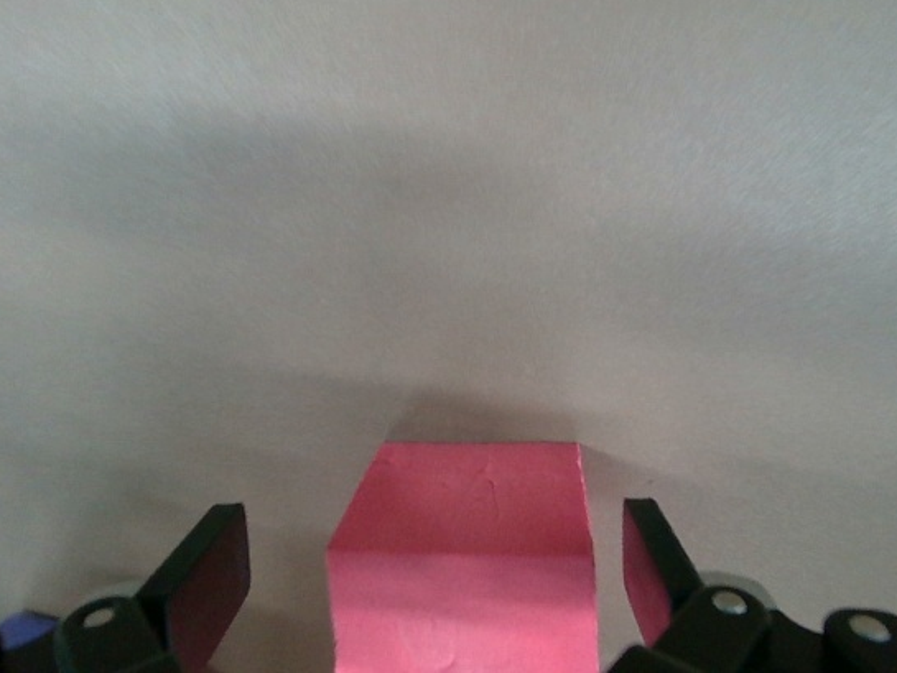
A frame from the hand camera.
measured fingertip distance to the end red block seen at x=460, y=542: 26 mm
